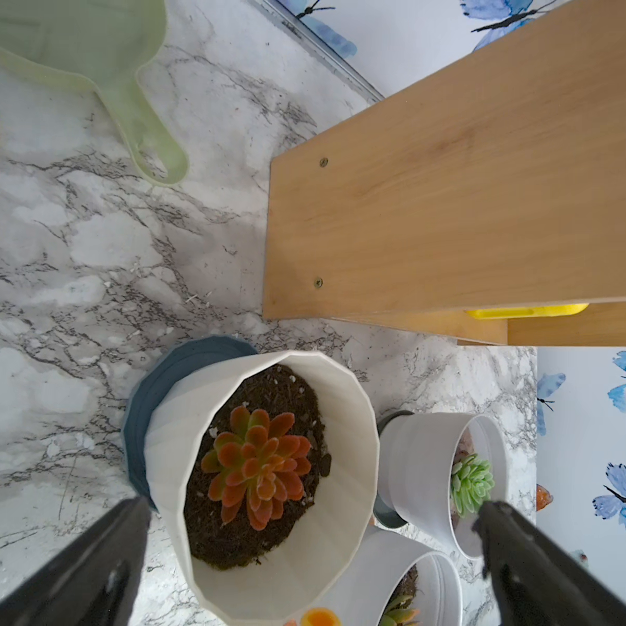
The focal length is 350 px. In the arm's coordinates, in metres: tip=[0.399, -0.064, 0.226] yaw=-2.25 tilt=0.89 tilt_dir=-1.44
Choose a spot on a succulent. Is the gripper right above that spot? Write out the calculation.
Succulent: pixel (257, 461)
Where the gripper would land: (184, 453)
Error right in the picture ≈ 0.048 m
Error up in the picture ≈ -0.014 m
Picture right, in the arm's axes = (cos(yaw), sin(yaw)) = (cos(-2.25), sin(-2.25)) = (-0.628, -0.778)
Picture up, in the arm's axes = (-sin(yaw), cos(yaw)) = (0.778, -0.628)
Move = error right * picture right + error up * picture up = 0.048 * (-0.628, -0.778) + (-0.014) * (0.778, -0.628) = (-0.041, -0.029) m
Target = tip + move = (0.399, -0.064) + (-0.041, -0.029) = (0.358, -0.093) m
Distance to move = sqrt((-0.041)^2 + (-0.029)^2) = 0.050 m
Lined up (within 0.02 m)? 0.050 >= 0.02, so no
